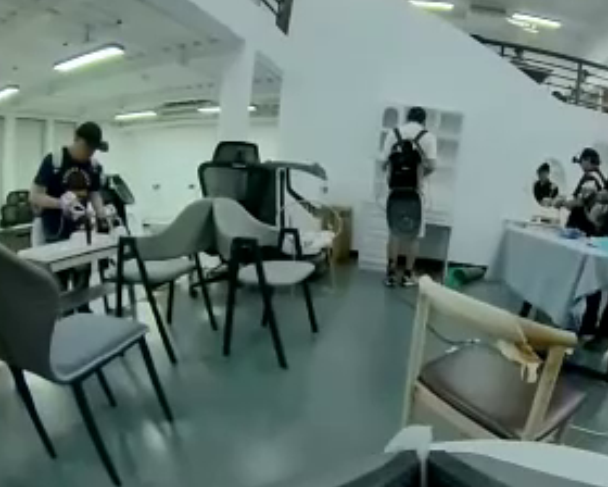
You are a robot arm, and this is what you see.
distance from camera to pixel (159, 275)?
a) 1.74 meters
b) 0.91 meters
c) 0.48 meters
a
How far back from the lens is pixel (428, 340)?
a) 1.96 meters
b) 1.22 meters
a
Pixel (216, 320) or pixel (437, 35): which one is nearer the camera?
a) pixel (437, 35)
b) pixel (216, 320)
b
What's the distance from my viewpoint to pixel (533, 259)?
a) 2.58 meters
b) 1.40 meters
b
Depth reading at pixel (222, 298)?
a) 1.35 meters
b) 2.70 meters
b
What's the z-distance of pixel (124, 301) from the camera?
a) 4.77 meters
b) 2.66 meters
b
